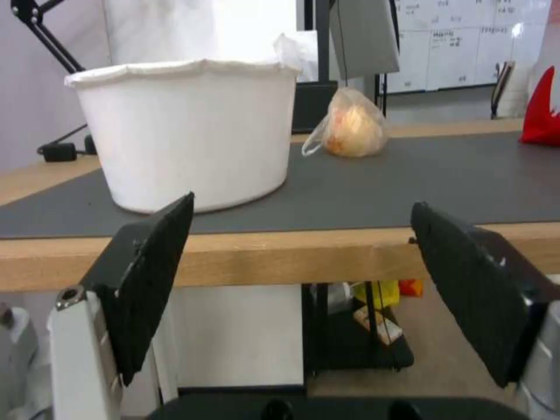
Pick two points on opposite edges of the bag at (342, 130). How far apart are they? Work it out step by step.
Physical span ~ 9.2 cm
Edges: (323, 118), (377, 152)
Span in pixels = sqrt((377 - 323)**2 + (152 - 118)**2) = 64 px
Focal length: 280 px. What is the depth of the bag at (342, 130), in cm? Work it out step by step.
Depth = focal length * physical span / span in pixels = 280 * 9.2 / 64 = 40.2 cm
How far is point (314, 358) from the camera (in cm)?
113.6
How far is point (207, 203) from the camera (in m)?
0.259
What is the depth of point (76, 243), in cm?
22.8
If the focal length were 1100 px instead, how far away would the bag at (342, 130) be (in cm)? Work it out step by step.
Depth = focal length * physical span / span in pixels = 1100 * 9.2 / 64 = 158.1 cm
